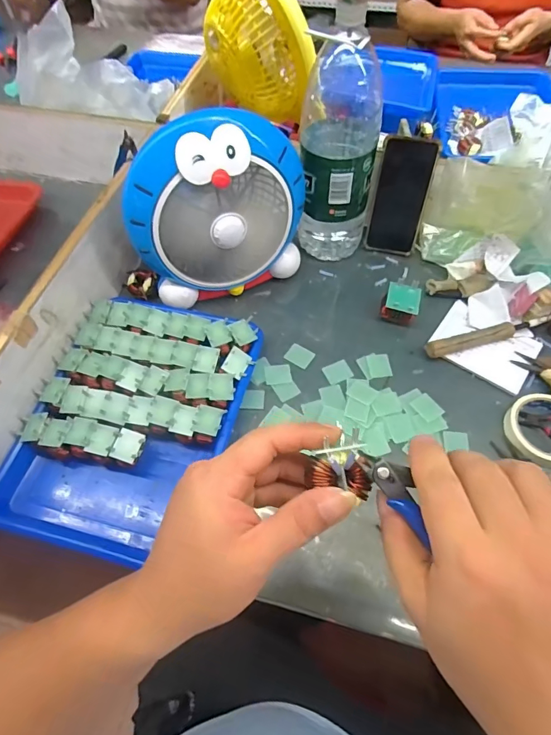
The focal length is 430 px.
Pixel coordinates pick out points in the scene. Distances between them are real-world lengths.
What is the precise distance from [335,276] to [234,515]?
1.692 ft

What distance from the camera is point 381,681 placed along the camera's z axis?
501mm

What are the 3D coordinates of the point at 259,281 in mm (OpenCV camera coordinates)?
(-26, -133, 673)

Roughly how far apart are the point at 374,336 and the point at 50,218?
0.62 metres

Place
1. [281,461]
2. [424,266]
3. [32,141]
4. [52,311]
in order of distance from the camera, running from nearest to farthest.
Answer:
[281,461]
[52,311]
[424,266]
[32,141]

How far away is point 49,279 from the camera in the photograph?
0.54 metres

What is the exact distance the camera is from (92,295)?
0.62m

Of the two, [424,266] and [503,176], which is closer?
[503,176]

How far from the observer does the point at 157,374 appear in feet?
1.79

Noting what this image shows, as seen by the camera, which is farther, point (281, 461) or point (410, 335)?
point (410, 335)

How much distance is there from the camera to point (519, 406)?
21.01 inches

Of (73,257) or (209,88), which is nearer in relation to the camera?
(73,257)

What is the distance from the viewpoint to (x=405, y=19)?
1.20 meters

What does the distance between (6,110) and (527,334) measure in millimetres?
962

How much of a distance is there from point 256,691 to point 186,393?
0.35m

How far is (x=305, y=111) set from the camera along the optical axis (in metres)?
0.54

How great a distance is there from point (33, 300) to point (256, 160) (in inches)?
12.27

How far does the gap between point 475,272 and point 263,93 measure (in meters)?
0.50

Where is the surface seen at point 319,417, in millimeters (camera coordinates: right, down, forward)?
(56, 64, 555)

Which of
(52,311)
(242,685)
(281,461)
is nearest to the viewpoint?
(281,461)

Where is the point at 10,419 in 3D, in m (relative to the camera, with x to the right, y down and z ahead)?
(-0.310, 0.061, 0.506)

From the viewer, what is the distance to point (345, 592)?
445 millimetres

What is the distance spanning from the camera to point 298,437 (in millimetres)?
263
